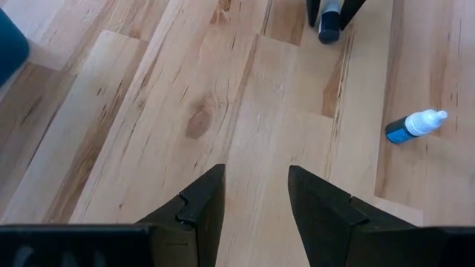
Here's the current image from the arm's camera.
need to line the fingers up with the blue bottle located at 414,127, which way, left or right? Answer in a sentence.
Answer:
The blue bottle located at 414,127 lies to the gripper's right.
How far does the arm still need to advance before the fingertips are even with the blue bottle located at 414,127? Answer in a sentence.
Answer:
Moving straight along its axis, the tool tip reaches the level of the blue bottle located at 414,127 after 8.0 cm.
